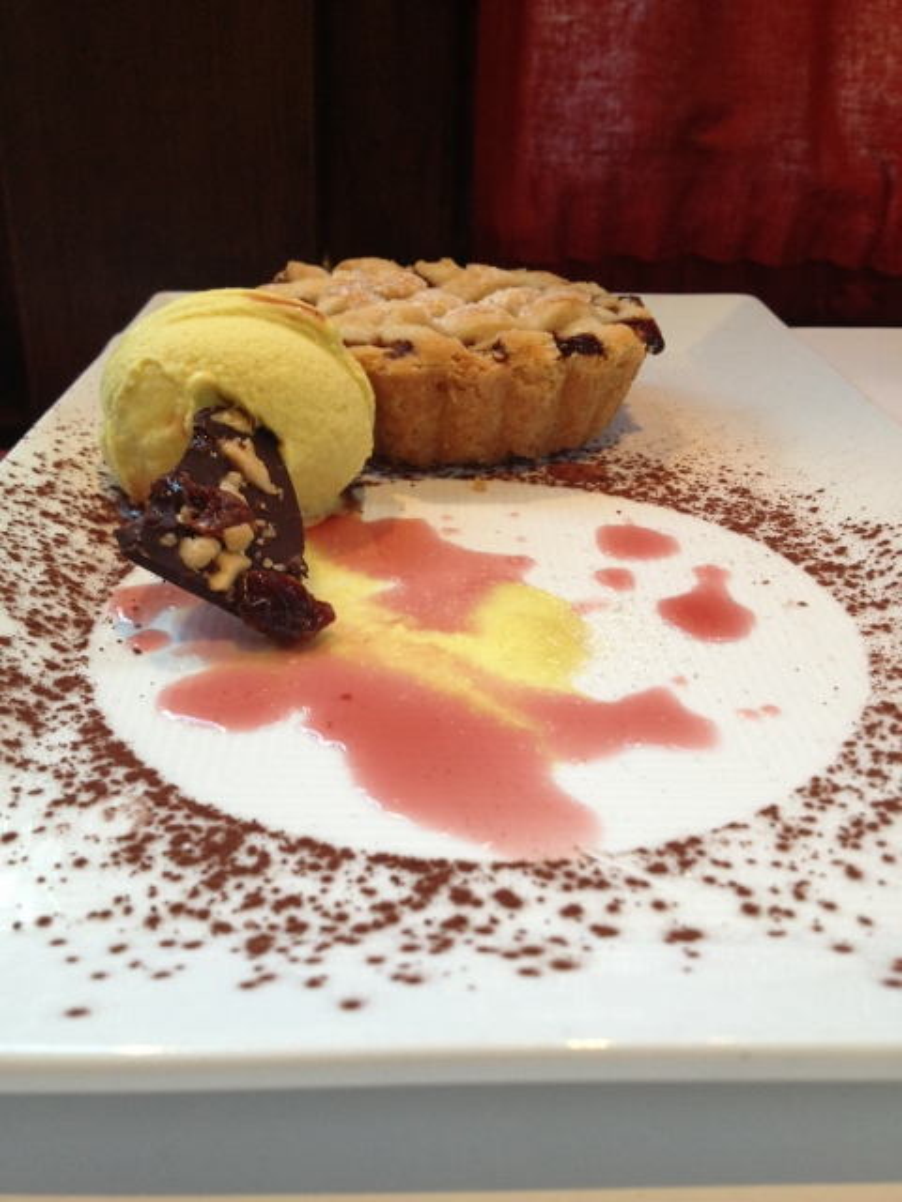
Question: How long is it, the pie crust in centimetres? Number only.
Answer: 9.4

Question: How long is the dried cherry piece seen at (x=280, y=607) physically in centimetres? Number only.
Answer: 1.9

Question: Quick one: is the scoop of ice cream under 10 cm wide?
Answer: yes

